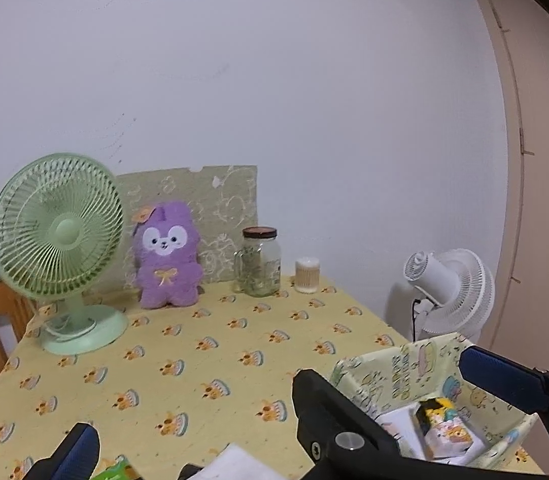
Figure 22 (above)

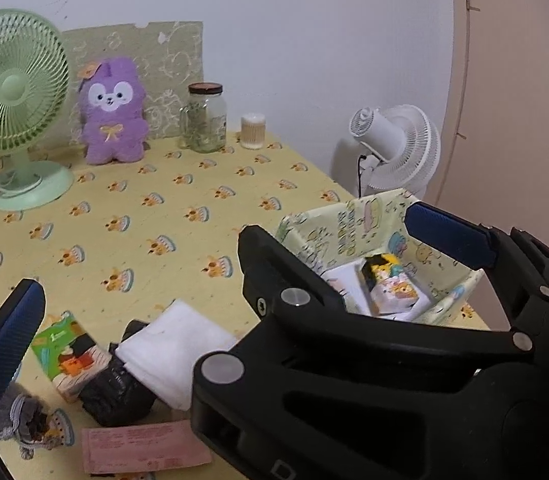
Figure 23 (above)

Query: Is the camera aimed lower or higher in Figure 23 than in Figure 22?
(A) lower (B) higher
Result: A
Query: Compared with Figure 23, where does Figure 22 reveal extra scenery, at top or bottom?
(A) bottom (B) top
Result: B
